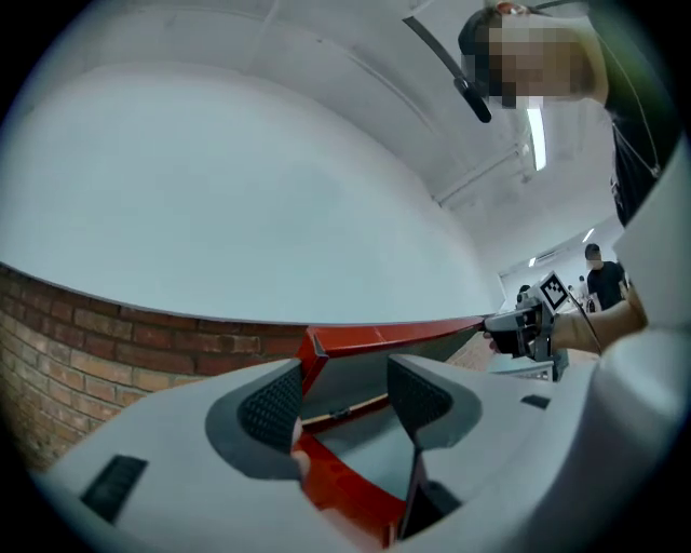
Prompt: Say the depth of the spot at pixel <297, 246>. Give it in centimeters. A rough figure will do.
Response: about 44 cm

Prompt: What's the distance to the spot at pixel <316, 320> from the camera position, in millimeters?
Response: about 404 mm

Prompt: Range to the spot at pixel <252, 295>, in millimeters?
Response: about 332 mm

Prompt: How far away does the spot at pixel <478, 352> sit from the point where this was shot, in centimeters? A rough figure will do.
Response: about 149 cm

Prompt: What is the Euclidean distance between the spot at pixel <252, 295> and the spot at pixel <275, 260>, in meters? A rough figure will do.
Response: about 0.11 m

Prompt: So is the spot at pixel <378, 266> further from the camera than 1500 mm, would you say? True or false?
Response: false

